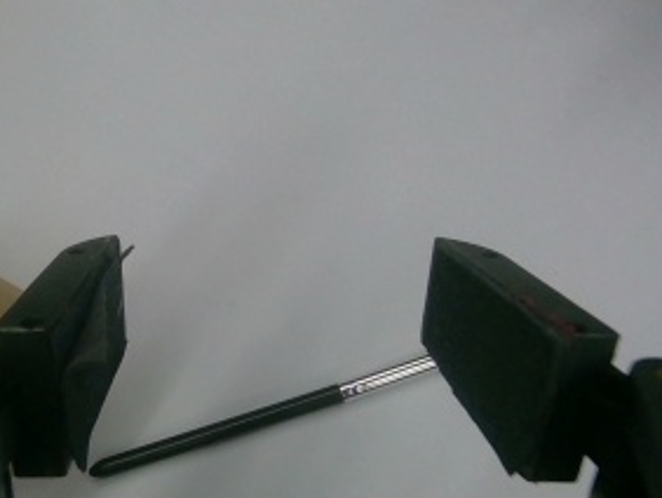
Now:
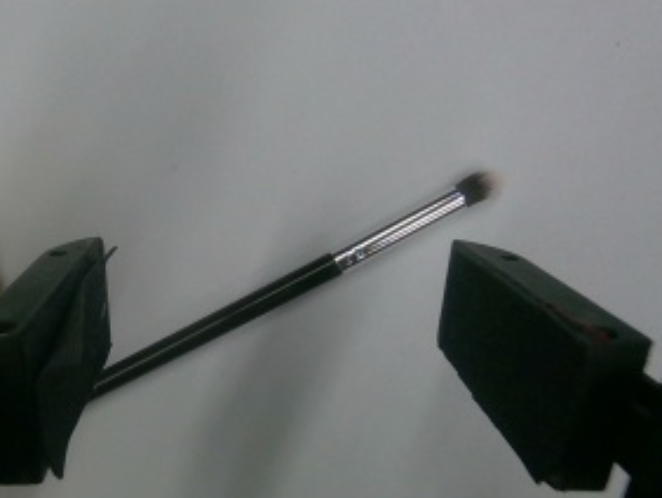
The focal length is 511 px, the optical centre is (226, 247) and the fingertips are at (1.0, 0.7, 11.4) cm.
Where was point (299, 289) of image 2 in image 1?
[308, 408]
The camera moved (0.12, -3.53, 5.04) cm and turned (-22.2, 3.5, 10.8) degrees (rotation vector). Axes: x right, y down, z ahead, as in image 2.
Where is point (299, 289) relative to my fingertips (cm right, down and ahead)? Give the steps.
Match in image 1: (308, 408)
Lens distortion: small
Corrected for the turn = (308, 408) rotated by (22.2, -3.5, -10.8) degrees = (283, 191)
Disparity in y = 191 - 289 = -98 px
Pixels from centre = 191 - 247 = -56 px
Depth = (focal length * move down - pixels from centre * move ahead) / disparity = (511 * (-3.53) - (-56) * 5.04) / (-98) = (-1803.83 - (-282.24)) / (-98) = -1521.59 / (-98) = 15.5 cm
Right of the camera = (x - centre x) * depth / focal length = (299 - 226) * 15.5 / 511 = 2.2 cm
Down from the camera = (y - centre y) * depth / focal length = (289 - 247) * 15.5 / 511 = 1.3 cm
From the fingertips = (right, down, depth) - fingertips = (2.2, 1.3, 15.5) - (1.0, 0.7, 11.4) = (1.2, 0.6, 4.1) cm
Would closing now pinch that exact spot? no
